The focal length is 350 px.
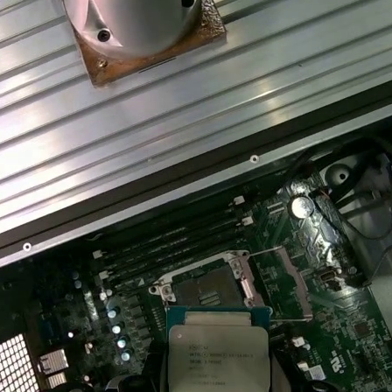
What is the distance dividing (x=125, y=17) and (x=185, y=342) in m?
0.290

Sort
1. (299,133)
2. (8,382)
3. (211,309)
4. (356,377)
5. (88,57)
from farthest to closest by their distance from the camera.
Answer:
(88,57) → (356,377) → (8,382) → (299,133) → (211,309)

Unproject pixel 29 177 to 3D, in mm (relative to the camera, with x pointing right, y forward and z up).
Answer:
(-182, 369, 21)

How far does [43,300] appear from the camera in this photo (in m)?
0.332

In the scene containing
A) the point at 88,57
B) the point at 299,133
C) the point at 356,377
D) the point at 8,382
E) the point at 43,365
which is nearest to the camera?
the point at 299,133

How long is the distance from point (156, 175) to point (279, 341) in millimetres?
217

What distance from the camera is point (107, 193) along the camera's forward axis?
0.194 meters

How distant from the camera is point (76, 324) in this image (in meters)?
0.330

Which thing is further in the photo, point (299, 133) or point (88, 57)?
point (88, 57)

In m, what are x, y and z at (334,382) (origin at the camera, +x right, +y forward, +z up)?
(0.125, 0.321, -0.169)

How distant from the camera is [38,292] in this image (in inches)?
12.90

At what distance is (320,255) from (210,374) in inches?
8.54

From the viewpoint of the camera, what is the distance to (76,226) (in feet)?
0.633

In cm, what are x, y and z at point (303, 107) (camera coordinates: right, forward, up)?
(11.4, 37.8, 9.4)

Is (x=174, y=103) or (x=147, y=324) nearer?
(x=147, y=324)

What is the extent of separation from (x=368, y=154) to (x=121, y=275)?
274mm

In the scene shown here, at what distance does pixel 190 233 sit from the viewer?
0.338m

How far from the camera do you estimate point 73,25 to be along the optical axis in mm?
374

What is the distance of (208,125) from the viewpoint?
375 mm

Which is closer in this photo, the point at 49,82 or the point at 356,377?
the point at 356,377

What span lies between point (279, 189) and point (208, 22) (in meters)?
0.196

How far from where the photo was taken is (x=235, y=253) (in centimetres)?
33.3

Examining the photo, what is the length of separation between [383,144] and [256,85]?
0.536 feet
